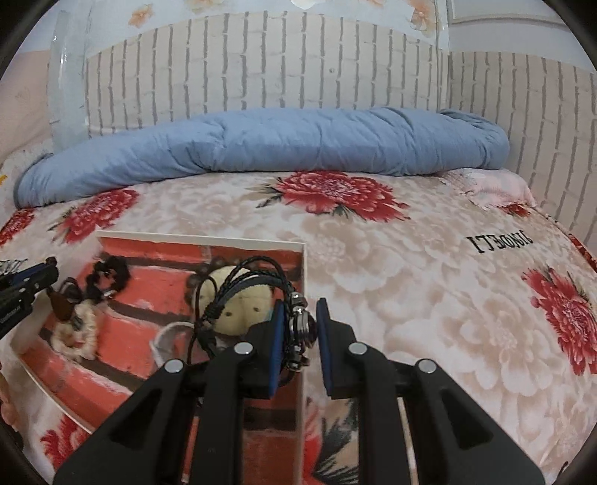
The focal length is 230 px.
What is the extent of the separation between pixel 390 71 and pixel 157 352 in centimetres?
120.6

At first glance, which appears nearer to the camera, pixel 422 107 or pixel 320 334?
pixel 320 334

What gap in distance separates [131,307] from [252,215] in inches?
9.02

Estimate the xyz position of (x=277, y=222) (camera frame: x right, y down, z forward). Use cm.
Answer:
(-3.2, -3.3, 33.7)

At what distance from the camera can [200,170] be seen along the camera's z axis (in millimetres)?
537

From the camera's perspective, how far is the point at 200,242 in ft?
0.853

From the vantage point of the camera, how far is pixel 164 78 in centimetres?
65.0

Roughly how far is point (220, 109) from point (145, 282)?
2.771ft

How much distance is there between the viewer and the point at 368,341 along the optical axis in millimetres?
188

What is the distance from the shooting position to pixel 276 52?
687 mm

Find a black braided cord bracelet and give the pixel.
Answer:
[253, 284]

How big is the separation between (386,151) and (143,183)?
663 mm

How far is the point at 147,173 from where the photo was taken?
48.8 centimetres

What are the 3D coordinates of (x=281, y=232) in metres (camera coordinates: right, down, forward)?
(-0.024, -0.017, 0.318)

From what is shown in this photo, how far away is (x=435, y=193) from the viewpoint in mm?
515

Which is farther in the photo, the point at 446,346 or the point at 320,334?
the point at 446,346

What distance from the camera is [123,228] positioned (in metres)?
0.323

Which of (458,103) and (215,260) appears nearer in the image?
(215,260)
